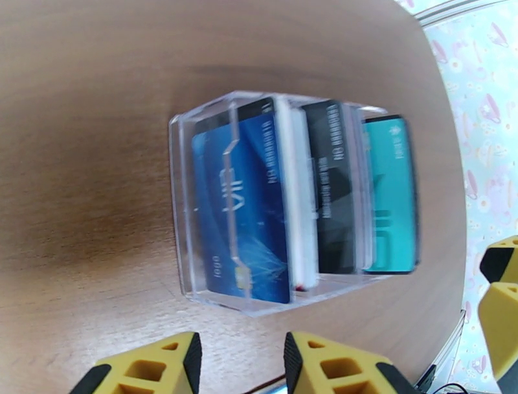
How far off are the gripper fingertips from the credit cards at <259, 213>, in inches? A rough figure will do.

about 2 inches

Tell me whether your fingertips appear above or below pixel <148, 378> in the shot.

above

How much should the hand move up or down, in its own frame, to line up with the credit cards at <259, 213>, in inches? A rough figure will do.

1 inch up

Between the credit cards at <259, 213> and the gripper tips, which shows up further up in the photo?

the credit cards at <259, 213>

